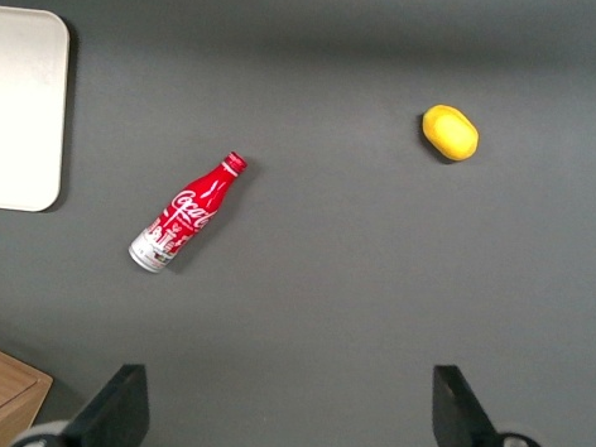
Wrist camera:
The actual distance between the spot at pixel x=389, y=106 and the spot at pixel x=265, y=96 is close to 167 millimeters.
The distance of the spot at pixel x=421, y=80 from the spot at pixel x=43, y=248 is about 564 millimeters.
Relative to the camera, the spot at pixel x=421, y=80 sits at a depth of 642 millimeters.
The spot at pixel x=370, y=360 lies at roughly 686 millimeters from the camera.
